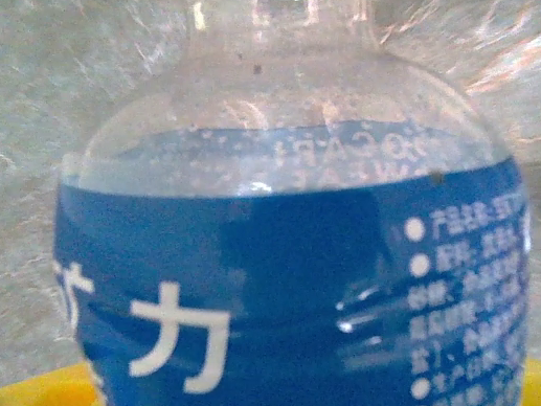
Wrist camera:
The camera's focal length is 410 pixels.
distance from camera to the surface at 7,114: 16.4 cm
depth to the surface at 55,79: 16.1 cm
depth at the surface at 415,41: 15.0 cm
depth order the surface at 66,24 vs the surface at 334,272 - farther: The surface at 66,24
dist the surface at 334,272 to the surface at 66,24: 15.6 cm
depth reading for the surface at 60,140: 16.4 cm
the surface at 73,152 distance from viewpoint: 16.1 cm
